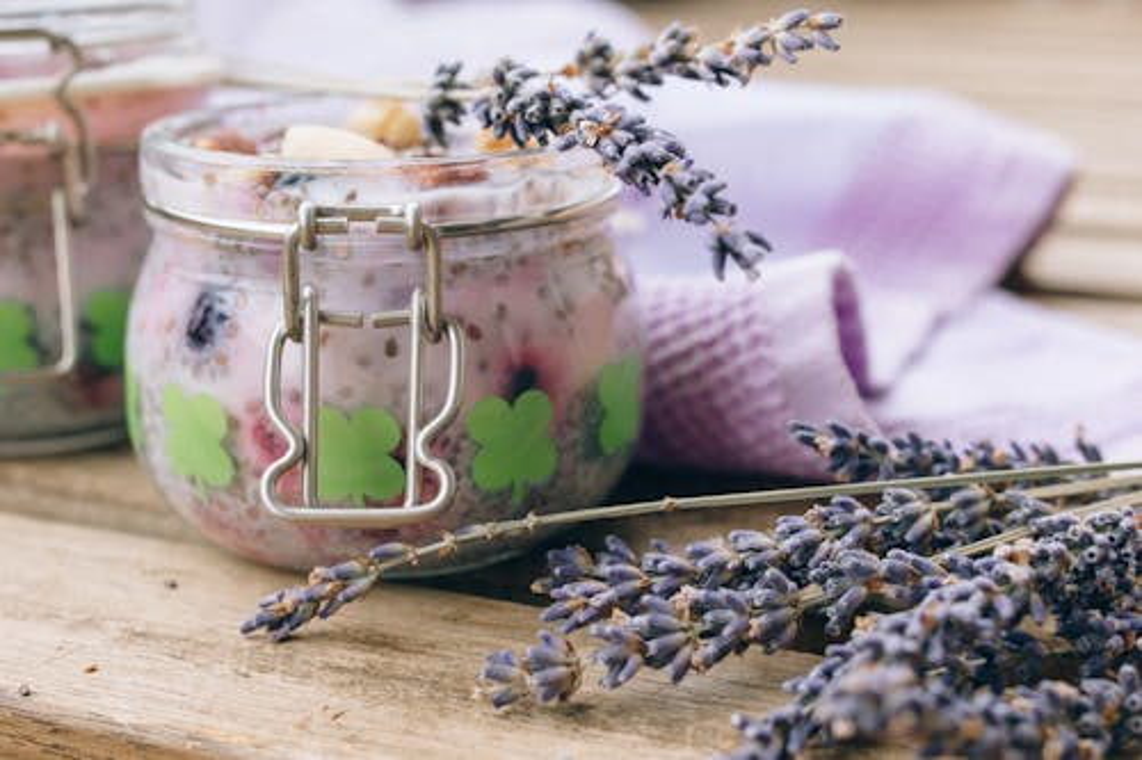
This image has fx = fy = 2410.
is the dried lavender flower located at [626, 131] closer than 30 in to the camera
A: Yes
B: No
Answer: A: Yes
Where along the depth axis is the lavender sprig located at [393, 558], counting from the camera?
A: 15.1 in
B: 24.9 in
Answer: A: 15.1 in
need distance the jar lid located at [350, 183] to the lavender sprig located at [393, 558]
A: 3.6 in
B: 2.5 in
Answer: B: 2.5 in
